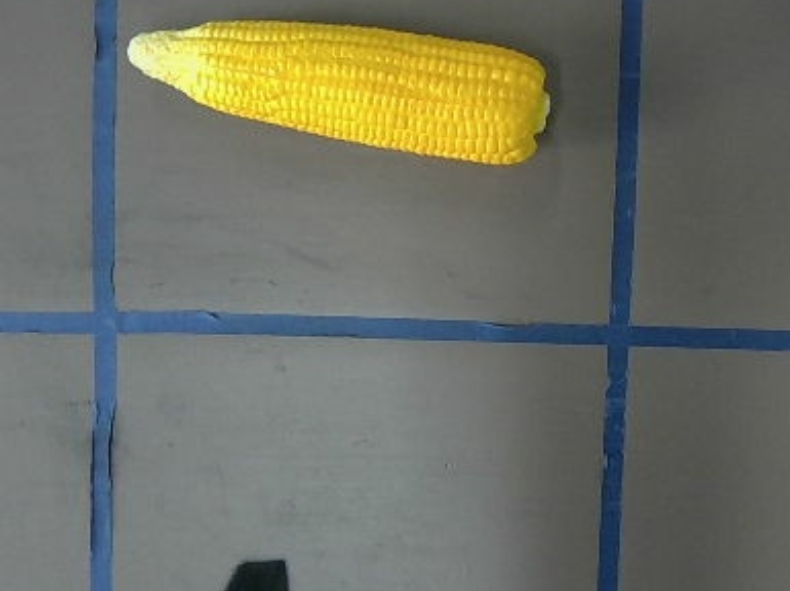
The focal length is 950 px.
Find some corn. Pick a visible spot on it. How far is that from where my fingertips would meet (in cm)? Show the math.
Where the fingertips would meet: at (571, 578), depth ~ 16.0 cm
Corn: at (425, 95), depth ~ 39.2 cm
Forward = object depth - fingertip depth = 39.2 - 16.0 = 23.2 cm
Right of the fingertips ~ -4.3 cm
Down from the fingertips ~ -11.5 cm
Total distance = sqrt(forward**2 + right**2 + down**2) = sqrt(23.2**2 + (-4.3)**2 + (-11.5)**2) = 26.2 cm
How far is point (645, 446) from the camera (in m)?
0.447
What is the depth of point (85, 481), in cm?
44.5
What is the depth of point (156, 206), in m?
0.438
